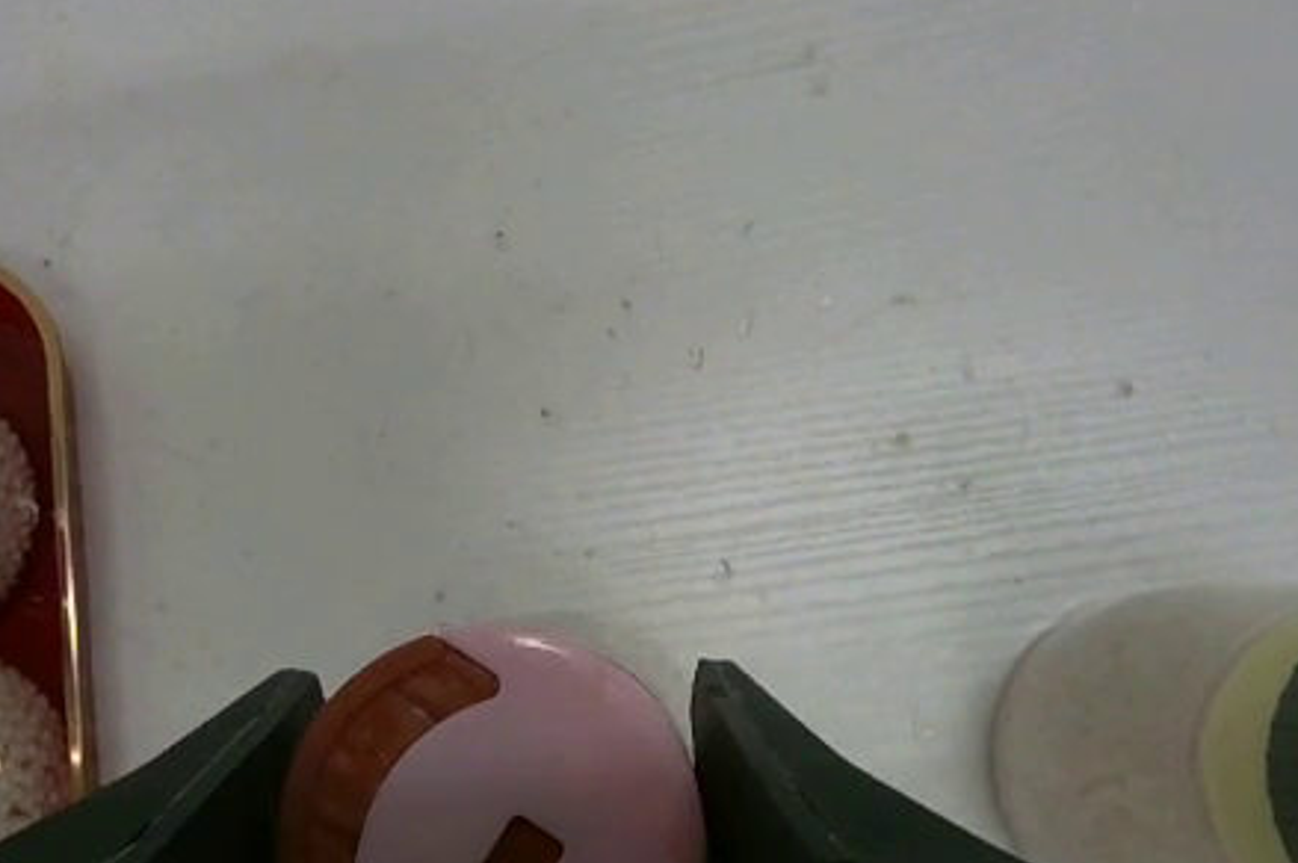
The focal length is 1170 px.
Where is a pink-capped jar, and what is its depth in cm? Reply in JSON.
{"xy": [492, 849], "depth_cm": 11.3}
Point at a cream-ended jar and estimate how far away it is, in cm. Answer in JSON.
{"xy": [1204, 755], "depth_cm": 14.7}
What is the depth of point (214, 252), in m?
0.26
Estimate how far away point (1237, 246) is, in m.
0.23
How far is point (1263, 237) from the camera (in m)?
0.23
